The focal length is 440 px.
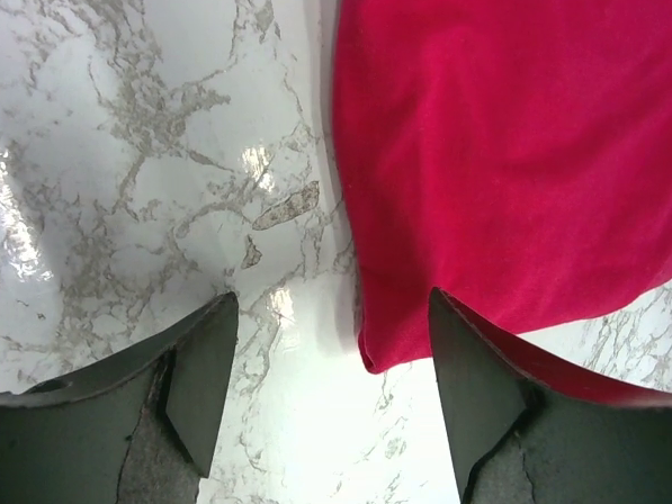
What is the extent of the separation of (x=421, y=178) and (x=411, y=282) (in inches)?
1.56

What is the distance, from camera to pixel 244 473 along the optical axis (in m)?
0.178

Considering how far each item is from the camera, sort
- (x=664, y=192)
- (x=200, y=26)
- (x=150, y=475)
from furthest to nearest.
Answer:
(x=664, y=192)
(x=200, y=26)
(x=150, y=475)

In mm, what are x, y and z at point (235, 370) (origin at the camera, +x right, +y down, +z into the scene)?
(-37, 43, 162)

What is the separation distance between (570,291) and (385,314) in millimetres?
104

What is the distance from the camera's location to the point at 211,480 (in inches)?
6.75

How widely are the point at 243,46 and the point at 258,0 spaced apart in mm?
14

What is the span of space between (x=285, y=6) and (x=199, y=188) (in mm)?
61

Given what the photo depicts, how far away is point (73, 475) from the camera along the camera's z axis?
2.33 inches

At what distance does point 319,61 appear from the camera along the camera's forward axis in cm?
14.2

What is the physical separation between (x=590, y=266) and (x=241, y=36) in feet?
0.619

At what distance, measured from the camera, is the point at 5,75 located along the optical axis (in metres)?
0.108

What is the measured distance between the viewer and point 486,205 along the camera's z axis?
17.8 cm

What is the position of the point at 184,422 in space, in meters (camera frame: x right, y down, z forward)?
(-0.033, 0.037, 0.096)

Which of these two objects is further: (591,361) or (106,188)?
(591,361)

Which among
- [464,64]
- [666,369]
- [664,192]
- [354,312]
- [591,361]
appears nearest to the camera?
[464,64]

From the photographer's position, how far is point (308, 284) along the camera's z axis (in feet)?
0.542

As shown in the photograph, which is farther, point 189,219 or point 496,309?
point 496,309

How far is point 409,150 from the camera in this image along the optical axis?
0.153 m

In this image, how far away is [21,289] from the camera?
123mm

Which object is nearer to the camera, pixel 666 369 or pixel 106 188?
pixel 106 188

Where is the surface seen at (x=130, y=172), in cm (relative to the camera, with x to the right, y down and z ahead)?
(-6.0, -2.3, 12.7)
